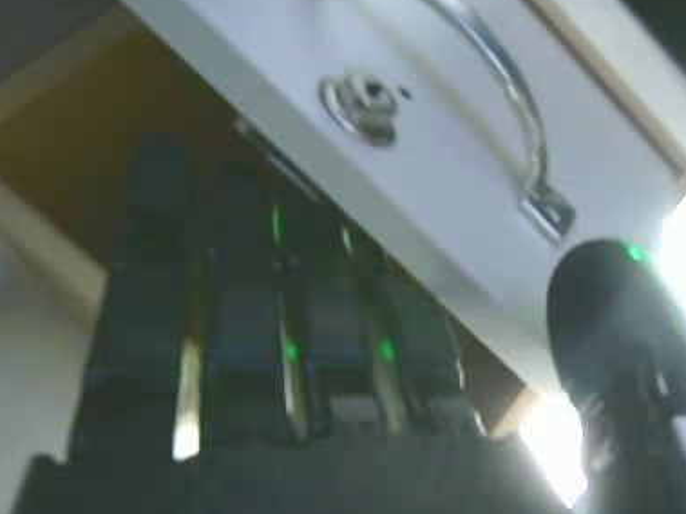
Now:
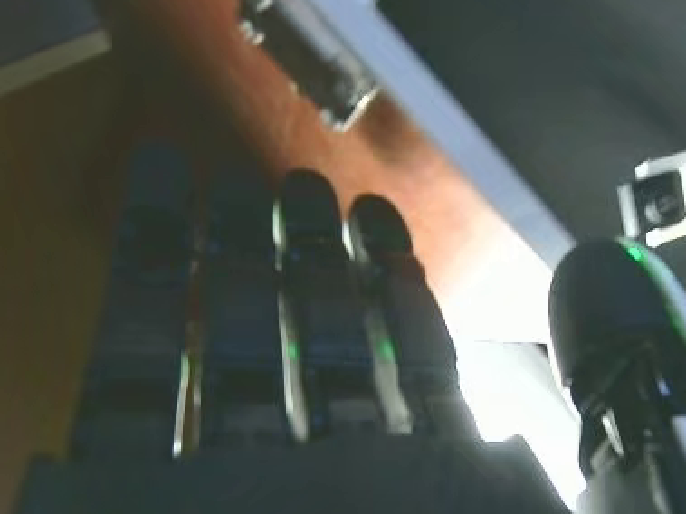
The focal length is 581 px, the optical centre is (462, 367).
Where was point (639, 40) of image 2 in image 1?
out of view
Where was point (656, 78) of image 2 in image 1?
out of view
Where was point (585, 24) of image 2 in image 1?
out of view
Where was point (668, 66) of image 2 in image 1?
out of view
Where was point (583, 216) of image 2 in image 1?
out of view
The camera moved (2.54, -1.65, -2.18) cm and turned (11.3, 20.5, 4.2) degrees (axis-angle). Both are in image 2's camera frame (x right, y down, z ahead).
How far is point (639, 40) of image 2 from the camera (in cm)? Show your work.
Same point in image 1: out of view, so can't triangulate
Estimated depth ≈ 71.4 cm
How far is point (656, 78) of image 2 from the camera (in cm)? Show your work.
Same point in image 1: out of view, so can't triangulate
Estimated depth ≈ 73.0 cm
